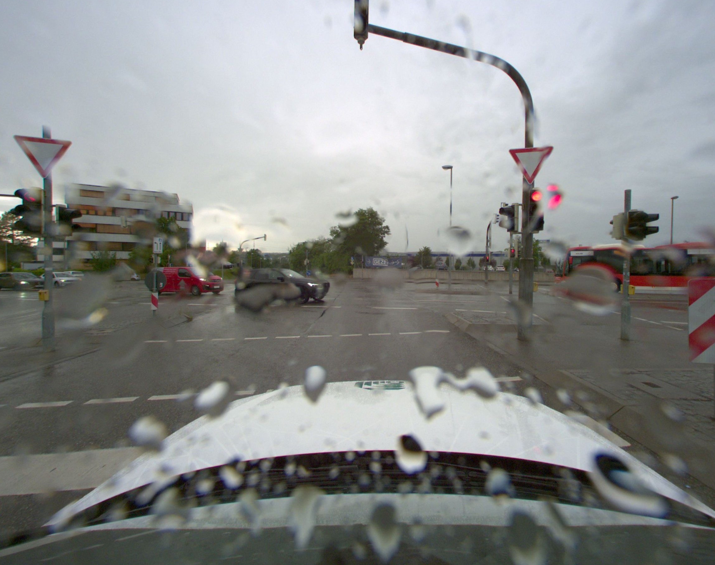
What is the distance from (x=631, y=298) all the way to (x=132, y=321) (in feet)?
35.8

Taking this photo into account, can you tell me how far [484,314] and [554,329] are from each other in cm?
187

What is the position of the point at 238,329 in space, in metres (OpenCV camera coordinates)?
(-3.05, 1.18, 8.16)

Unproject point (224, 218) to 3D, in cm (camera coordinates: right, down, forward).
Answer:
(-1675, -803, 3924)

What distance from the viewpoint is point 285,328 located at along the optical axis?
801 cm

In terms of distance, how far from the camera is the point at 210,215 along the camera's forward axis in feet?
127

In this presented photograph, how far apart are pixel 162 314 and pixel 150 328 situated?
18.8 inches

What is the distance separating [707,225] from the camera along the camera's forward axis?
6.95 m

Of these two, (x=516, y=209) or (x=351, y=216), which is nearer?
(x=516, y=209)

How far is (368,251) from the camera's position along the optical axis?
47.8 meters

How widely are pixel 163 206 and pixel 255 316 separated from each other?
63956 mm

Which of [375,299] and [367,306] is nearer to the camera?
[367,306]

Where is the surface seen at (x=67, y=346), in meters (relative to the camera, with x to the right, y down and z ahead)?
(-5.84, 1.26, 6.60)

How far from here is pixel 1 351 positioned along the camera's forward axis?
6.35 m

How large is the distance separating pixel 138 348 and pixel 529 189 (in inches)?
426

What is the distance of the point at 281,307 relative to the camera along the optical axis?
41.9 ft

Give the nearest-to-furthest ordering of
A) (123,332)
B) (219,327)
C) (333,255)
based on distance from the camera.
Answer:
(123,332) → (219,327) → (333,255)

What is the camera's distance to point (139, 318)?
9075 mm

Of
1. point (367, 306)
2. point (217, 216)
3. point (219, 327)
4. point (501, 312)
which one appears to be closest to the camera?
point (219, 327)

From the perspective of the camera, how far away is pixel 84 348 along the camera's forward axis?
641 centimetres

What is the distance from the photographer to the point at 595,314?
387 inches

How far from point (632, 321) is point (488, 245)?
2961 centimetres

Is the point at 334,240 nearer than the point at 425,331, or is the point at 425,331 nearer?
the point at 425,331
